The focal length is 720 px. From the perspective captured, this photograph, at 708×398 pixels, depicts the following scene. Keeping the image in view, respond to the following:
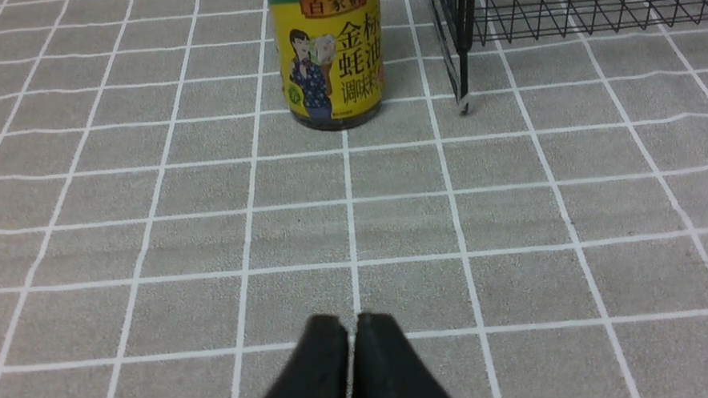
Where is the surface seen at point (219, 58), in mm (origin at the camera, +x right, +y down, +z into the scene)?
(-85, -88, 450)

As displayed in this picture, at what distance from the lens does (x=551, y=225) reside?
0.329m

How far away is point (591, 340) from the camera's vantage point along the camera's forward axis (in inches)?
11.16

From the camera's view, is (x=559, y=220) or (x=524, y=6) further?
(x=524, y=6)

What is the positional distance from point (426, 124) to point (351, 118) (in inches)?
1.58

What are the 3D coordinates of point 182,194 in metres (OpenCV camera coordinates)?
(-0.086, -0.002, 0.360)

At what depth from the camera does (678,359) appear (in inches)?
10.85

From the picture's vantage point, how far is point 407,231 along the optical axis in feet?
1.086

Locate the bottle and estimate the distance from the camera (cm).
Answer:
(327, 27), 34.5 cm

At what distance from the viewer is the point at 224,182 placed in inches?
14.33

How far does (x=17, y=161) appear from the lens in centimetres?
38.8

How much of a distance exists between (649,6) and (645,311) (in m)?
0.249

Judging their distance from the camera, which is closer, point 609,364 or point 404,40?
point 609,364

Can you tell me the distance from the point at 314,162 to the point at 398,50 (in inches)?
4.39

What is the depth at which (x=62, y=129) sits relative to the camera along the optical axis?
15.98 inches

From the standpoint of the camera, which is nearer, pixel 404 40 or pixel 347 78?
pixel 347 78

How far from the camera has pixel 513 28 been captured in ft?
1.477

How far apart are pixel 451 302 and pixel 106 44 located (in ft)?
0.989
